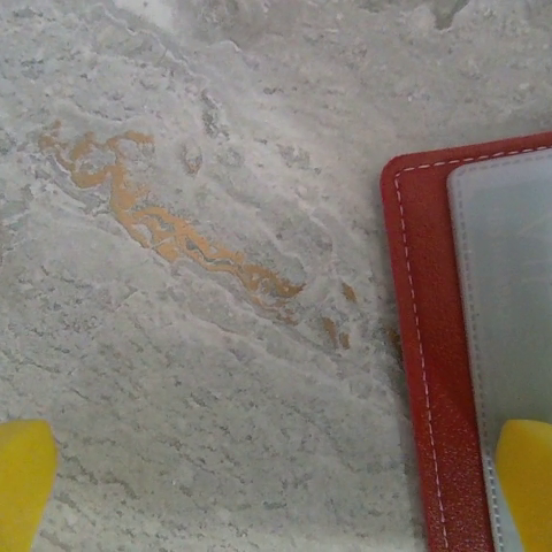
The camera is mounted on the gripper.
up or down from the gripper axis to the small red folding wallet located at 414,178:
up
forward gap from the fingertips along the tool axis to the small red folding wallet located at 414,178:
29mm
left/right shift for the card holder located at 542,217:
right: 56mm
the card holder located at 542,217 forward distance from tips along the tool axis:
23mm
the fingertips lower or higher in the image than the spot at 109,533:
higher
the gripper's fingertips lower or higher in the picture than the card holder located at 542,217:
lower
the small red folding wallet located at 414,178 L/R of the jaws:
right
